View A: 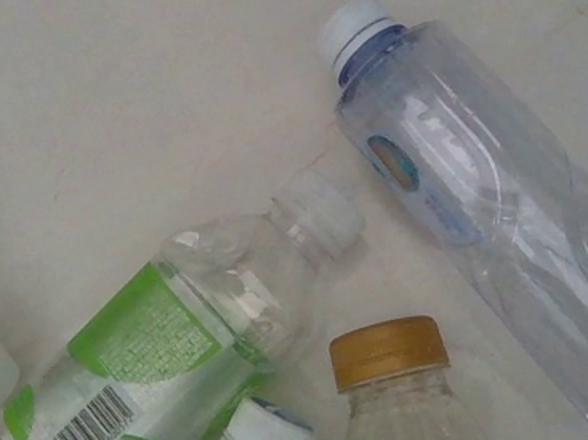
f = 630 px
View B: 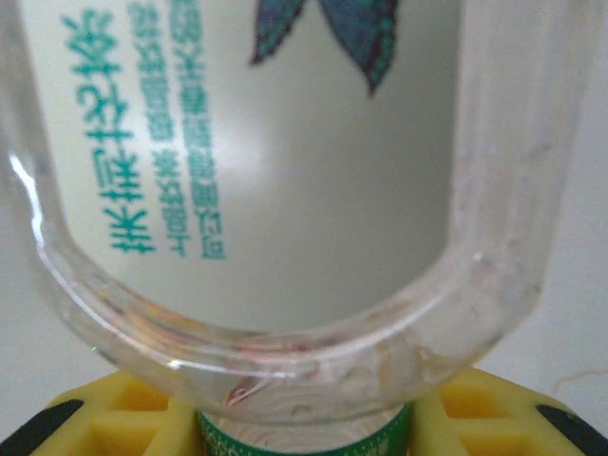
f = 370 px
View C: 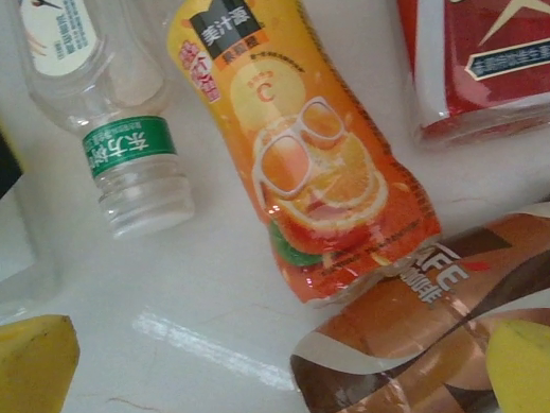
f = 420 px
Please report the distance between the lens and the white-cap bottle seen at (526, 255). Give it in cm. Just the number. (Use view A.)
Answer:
20.4
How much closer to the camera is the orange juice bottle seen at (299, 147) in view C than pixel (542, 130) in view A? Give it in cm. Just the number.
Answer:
6.8
